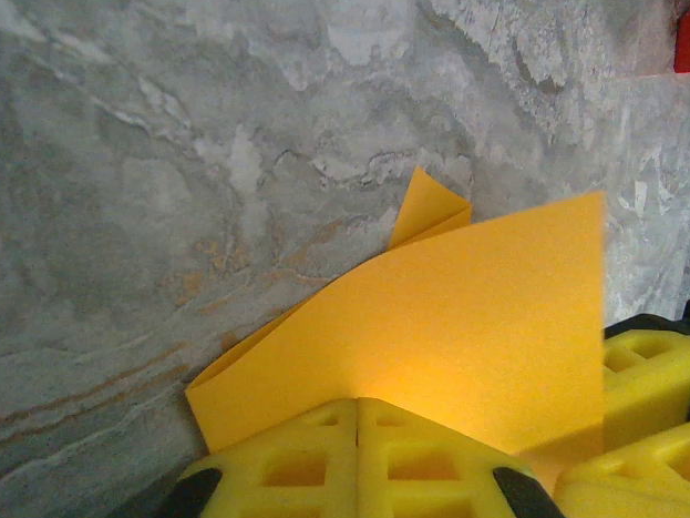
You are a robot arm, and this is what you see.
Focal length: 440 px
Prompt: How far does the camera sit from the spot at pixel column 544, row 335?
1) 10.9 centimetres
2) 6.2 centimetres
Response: 1

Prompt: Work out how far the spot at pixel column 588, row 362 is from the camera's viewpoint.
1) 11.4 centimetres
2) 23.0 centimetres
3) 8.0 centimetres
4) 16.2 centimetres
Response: 1

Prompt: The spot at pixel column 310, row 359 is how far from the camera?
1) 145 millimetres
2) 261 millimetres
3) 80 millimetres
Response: 3

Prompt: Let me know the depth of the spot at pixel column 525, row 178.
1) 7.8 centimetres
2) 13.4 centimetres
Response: 2

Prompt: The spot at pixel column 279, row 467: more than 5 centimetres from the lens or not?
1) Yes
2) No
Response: 1

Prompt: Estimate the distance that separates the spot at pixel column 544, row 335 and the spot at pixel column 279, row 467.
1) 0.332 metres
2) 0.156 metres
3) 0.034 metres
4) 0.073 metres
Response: 4

